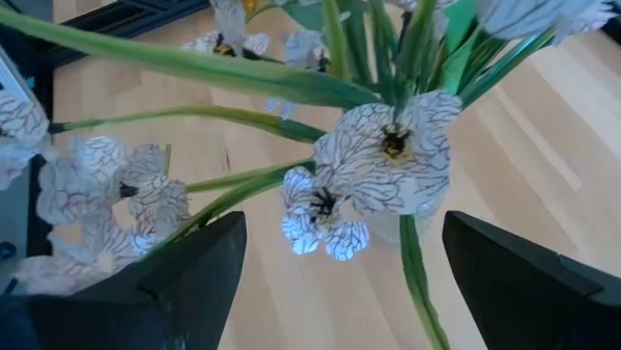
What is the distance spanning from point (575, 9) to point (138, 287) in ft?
0.503

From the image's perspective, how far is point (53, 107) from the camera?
522mm

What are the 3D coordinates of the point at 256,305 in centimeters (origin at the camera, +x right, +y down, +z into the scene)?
(-5.4, 13.2, 34.2)

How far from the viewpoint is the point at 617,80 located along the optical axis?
371 millimetres

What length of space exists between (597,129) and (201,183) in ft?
1.454

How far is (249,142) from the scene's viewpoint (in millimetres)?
428

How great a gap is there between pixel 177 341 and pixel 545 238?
35.8 cm

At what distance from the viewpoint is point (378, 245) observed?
1.131 ft

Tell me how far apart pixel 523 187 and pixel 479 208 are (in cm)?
5.0

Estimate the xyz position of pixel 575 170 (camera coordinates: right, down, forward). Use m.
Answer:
(0.272, -0.004, 0.339)

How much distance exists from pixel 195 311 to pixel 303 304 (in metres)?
0.282

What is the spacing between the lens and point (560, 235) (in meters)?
0.317

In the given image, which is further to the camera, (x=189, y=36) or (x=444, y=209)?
(x=189, y=36)

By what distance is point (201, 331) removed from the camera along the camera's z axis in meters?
0.074

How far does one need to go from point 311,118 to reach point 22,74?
471 mm

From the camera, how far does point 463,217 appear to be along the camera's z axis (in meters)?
0.098

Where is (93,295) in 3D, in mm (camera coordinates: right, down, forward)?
(-36, 20, 57)

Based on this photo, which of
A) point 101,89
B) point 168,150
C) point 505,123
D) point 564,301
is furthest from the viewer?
point 101,89

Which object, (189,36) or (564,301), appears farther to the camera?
(189,36)

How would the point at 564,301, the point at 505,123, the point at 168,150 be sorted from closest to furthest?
the point at 564,301
the point at 505,123
the point at 168,150

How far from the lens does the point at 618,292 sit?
0.058 metres

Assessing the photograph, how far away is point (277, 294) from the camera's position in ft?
1.124
